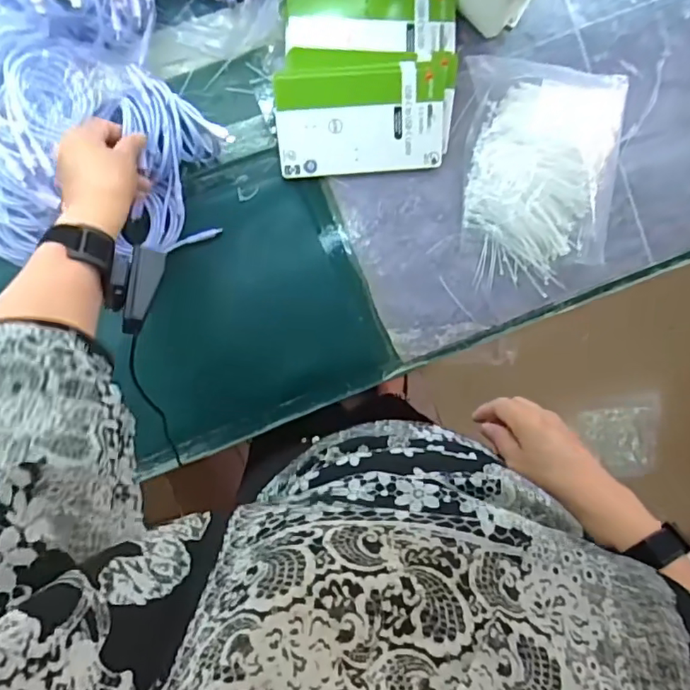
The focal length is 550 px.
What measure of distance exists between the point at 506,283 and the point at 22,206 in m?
0.533

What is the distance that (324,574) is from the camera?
0.219 metres

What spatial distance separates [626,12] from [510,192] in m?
0.265

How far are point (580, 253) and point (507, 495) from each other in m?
0.415

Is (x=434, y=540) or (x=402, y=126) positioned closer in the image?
(x=434, y=540)

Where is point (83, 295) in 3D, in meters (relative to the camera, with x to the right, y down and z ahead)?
(-0.199, -0.038, 0.422)

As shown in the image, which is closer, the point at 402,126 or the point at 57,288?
the point at 57,288

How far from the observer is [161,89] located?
0.552 metres

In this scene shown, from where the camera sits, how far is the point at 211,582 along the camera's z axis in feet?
0.750

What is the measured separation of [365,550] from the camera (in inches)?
9.11

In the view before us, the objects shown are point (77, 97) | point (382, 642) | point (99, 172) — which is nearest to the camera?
point (382, 642)

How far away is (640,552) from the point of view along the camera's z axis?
414mm

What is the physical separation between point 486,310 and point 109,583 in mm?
540

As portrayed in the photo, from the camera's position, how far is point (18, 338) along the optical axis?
308 mm

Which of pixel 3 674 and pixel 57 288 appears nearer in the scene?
pixel 3 674

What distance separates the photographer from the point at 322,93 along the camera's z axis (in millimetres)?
593

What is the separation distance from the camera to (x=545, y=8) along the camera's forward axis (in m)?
0.643

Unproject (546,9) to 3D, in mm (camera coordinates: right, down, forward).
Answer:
(234, -390, 643)

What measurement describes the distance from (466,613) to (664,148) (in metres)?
0.669

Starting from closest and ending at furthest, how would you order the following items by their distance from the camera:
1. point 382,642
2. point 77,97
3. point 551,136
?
point 382,642 → point 77,97 → point 551,136

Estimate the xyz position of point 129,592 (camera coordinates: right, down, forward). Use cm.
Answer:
(-8.5, 9.7, 21.7)

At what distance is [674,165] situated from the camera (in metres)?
0.684

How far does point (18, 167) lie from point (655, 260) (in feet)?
2.319
